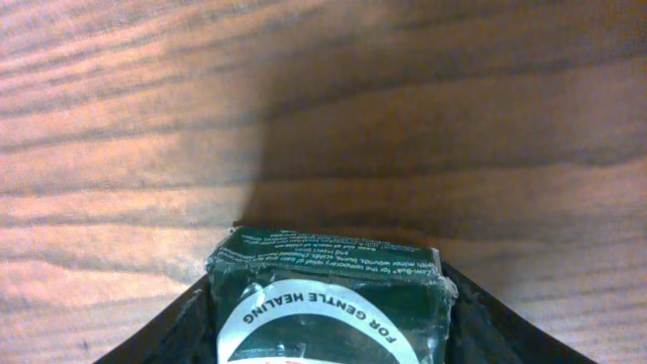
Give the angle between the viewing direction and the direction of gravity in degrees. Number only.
13
